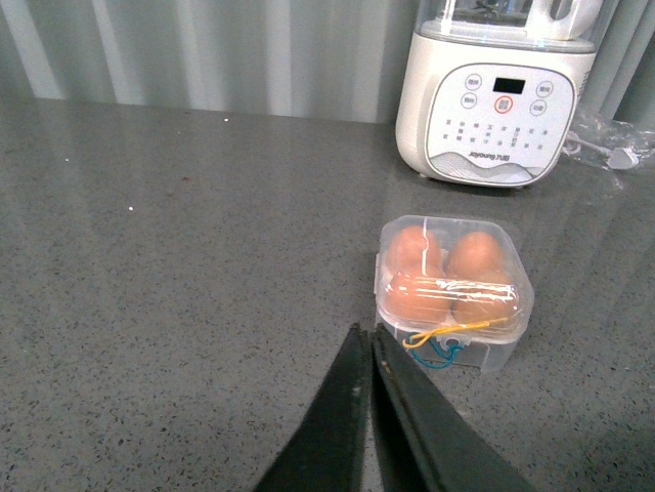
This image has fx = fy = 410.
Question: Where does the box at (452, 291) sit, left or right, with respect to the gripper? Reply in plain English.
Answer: That's right.

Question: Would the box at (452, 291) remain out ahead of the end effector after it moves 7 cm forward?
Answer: Yes

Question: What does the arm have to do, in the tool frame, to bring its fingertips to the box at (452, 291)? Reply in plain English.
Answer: Shift 7.1 cm right, 8.2 cm down and 13.5 cm forward.

